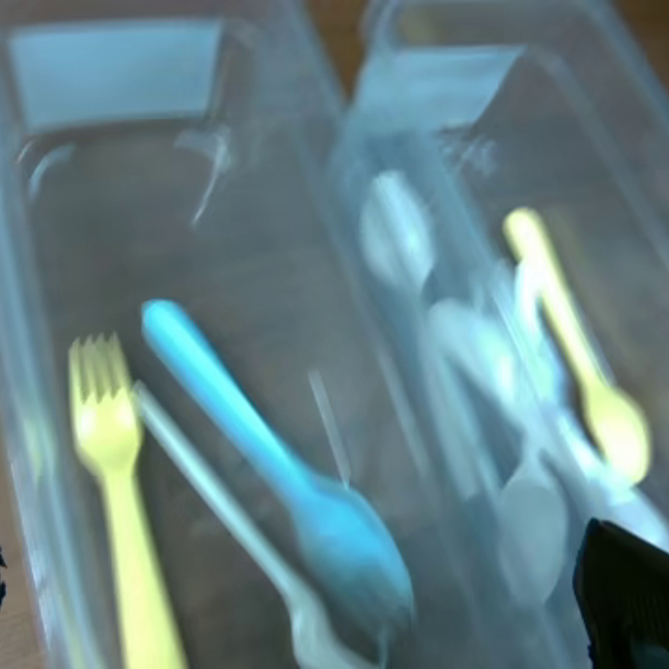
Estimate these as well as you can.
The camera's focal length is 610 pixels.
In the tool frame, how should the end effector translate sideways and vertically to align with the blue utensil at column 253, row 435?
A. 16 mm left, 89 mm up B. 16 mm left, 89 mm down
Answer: B.
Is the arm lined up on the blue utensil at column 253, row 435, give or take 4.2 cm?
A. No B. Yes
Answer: A.
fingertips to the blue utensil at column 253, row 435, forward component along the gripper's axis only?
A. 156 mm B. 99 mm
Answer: A.
